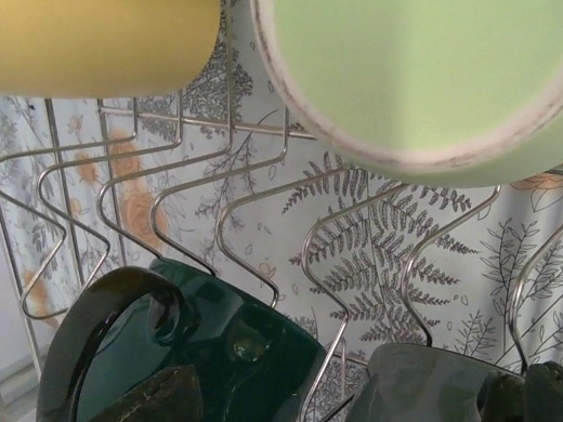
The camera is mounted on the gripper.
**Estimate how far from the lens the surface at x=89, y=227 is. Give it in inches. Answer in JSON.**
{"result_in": 13.6}

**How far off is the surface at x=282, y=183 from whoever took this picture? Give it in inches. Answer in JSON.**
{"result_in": 9.8}

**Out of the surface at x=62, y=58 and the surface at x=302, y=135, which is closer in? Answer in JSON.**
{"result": "surface at x=62, y=58"}

